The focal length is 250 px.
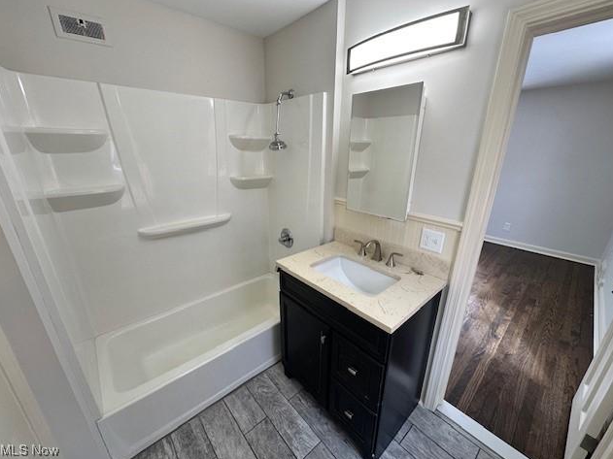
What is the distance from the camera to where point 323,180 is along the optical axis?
172cm

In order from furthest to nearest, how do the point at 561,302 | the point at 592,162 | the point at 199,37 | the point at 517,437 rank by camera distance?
the point at 592,162
the point at 561,302
the point at 199,37
the point at 517,437

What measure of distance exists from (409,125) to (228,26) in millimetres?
1531

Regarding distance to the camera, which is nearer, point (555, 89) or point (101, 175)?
point (101, 175)

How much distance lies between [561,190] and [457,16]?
3.76 meters

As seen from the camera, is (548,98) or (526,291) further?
(548,98)

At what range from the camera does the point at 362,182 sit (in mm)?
1530

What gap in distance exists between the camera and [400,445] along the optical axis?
4.31 feet

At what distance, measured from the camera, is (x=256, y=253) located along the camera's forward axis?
2366 millimetres

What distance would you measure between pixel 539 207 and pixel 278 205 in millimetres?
3923

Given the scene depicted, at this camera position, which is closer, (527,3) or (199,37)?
(527,3)

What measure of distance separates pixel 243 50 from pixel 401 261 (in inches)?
76.6

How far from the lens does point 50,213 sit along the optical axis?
1.33m

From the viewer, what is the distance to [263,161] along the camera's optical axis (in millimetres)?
2137

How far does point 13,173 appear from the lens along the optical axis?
2.94ft

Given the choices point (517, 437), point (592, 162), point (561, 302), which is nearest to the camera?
point (517, 437)

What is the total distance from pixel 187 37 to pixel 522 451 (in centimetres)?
314

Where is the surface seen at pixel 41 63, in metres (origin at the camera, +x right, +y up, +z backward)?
(-1.37, 0.86, -1.29)

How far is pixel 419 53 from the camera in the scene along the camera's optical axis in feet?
3.81

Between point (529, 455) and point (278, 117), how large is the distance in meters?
2.52

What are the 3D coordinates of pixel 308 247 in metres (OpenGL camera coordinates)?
(0.02, -0.15, -1.94)

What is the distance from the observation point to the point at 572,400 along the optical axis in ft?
4.94

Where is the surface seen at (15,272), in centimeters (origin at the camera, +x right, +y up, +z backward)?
(-97, -14, -83)
